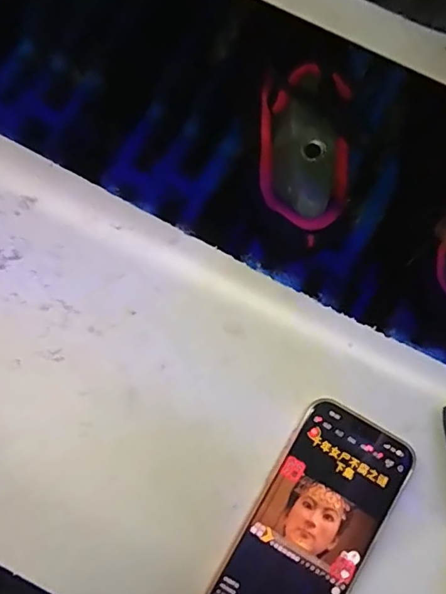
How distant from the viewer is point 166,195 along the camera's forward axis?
0.453m

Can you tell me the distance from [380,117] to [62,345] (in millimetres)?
320

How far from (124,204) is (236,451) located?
0.200 meters

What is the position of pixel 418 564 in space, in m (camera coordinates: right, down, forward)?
(0.131, 0.179, 0.326)

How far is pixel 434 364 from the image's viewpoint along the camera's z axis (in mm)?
355

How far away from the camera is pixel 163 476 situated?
33.2 cm

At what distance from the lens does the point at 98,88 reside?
1.618 ft

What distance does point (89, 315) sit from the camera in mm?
357

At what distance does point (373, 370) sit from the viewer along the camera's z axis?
1.152ft

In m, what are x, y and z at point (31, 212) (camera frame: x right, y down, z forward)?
(-0.145, -0.064, 0.370)

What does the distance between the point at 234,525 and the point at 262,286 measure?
0.166 m

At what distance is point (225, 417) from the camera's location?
33.6 cm

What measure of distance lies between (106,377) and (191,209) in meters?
0.182

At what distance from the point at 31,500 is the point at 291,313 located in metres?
0.224

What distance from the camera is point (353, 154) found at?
17.69 inches

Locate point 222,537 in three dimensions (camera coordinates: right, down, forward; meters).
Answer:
(-0.001, 0.162, 0.323)

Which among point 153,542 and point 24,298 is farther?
point 24,298

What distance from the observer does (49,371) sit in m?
0.349

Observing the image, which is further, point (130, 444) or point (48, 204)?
point (48, 204)

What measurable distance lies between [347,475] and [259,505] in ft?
0.205
